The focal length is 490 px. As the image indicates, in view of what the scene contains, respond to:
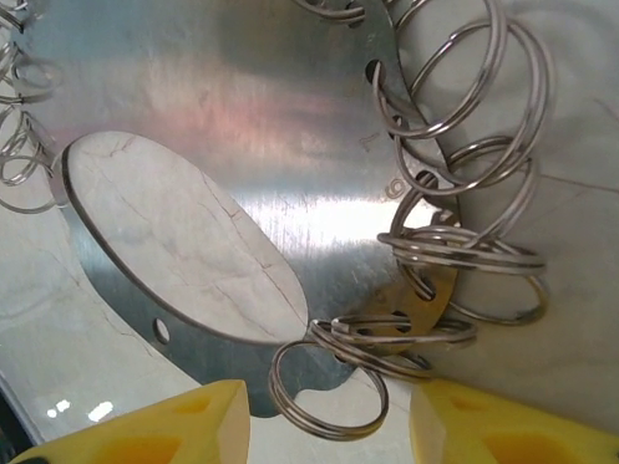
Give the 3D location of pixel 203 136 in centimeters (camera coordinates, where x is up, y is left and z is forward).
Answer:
(2.3, 2.5, 11.7)

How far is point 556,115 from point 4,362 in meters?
0.359

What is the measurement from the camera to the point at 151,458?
74 mm

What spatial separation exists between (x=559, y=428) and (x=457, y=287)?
25 millimetres

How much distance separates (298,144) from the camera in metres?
0.097

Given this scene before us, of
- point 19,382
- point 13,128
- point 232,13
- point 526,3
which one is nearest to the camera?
point 526,3

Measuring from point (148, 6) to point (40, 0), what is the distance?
6.4cm

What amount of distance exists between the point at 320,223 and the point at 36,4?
13.0cm

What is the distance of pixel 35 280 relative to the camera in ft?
0.763

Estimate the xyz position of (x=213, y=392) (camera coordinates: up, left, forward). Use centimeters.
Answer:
(-2.8, 1.7, 8.5)

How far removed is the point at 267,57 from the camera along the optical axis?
96 millimetres

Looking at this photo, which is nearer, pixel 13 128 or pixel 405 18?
pixel 405 18

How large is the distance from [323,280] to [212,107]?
47 mm

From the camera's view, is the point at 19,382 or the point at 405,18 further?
the point at 19,382

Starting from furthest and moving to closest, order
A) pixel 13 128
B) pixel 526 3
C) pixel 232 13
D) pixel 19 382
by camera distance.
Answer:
pixel 19 382 > pixel 13 128 > pixel 232 13 > pixel 526 3

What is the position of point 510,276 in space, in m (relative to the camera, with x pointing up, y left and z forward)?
(-0.007, -0.031, 0.075)

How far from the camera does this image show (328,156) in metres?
0.092

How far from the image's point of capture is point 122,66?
0.132 meters

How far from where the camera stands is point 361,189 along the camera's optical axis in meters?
0.089

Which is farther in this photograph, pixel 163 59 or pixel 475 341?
pixel 163 59

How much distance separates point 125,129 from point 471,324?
10.9 cm

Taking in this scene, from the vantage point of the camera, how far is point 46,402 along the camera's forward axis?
10.83 inches

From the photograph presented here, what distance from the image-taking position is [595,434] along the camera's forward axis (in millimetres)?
67
